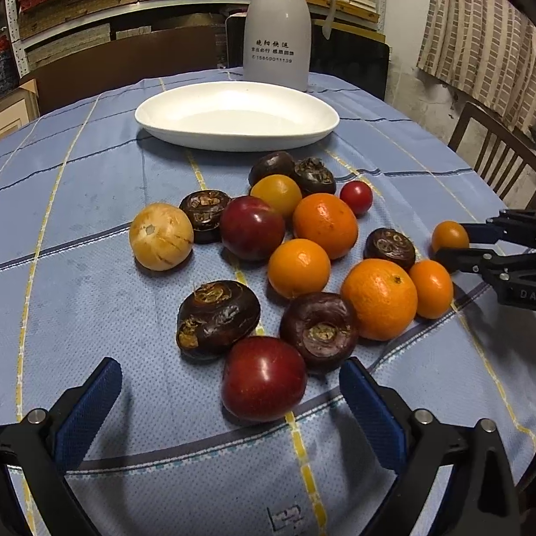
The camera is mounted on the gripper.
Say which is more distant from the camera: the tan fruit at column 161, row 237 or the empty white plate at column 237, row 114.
empty white plate
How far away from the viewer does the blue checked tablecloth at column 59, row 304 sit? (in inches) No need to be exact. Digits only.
6
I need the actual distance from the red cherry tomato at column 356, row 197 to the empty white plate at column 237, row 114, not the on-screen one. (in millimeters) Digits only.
232
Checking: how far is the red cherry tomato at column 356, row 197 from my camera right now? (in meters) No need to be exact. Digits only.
0.19
